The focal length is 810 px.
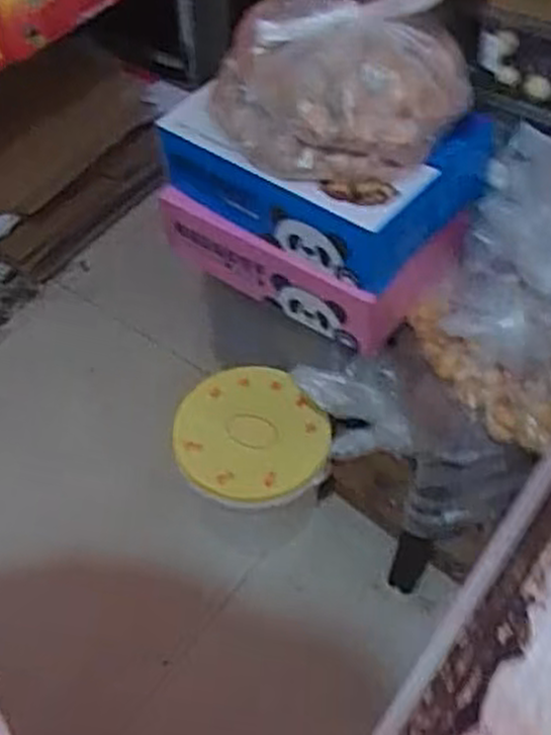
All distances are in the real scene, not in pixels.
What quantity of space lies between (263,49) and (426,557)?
888mm

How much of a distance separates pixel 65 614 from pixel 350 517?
0.599 metres

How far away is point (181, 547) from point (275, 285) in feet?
2.099

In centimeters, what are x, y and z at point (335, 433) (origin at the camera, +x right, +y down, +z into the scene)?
(9.9, 11.1, 136.7)

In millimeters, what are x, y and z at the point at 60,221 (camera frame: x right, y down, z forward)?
(-498, -335, 1853)

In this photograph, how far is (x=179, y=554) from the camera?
1.577 meters

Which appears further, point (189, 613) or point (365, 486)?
point (189, 613)

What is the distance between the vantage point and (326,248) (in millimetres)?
1087

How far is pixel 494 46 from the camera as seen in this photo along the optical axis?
1.082 meters

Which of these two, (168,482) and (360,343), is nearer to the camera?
(360,343)

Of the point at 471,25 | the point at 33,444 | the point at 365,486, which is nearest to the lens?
the point at 471,25

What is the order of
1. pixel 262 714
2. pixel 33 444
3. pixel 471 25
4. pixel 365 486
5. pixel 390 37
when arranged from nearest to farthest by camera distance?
pixel 390 37
pixel 471 25
pixel 365 486
pixel 262 714
pixel 33 444

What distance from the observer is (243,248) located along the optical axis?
120.2cm

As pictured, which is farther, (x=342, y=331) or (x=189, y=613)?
(x=189, y=613)

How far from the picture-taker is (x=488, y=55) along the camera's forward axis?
1.098 metres

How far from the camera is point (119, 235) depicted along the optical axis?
1862mm

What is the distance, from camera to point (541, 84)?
108.2 centimetres

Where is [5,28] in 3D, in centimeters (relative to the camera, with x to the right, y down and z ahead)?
(-47.7, -59.7, 141.4)

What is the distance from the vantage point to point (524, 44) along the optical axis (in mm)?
1061

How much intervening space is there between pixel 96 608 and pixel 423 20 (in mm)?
1202

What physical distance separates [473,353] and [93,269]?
1.035 meters

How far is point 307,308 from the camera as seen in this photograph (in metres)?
1.177

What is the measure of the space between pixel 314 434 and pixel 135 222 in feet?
2.566
